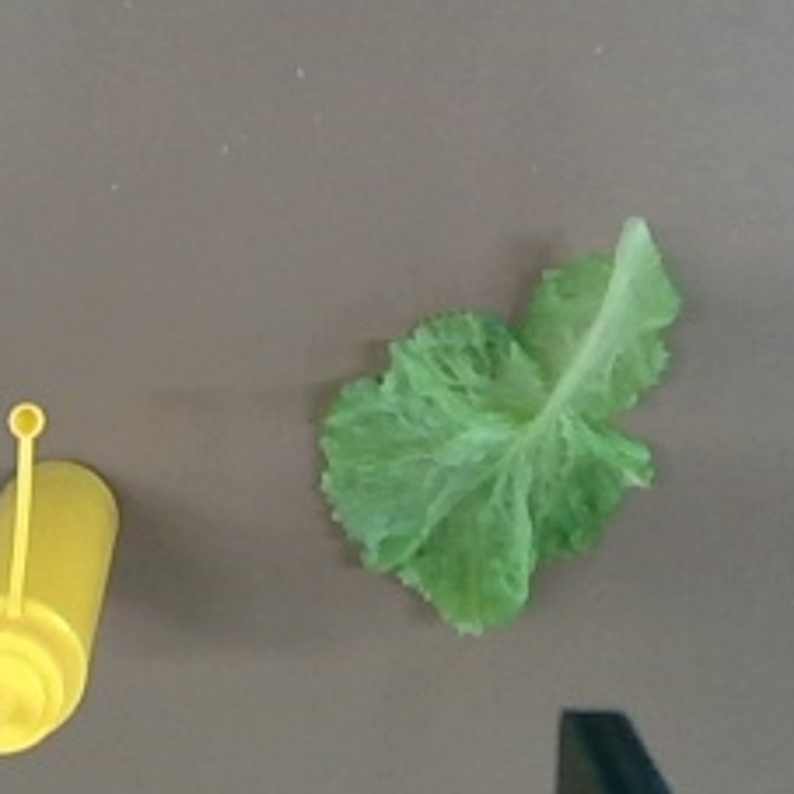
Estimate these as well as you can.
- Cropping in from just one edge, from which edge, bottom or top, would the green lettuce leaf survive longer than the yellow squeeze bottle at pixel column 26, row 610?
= bottom
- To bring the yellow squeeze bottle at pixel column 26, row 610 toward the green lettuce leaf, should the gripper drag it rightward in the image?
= yes
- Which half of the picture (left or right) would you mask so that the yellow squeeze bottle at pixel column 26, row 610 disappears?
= left
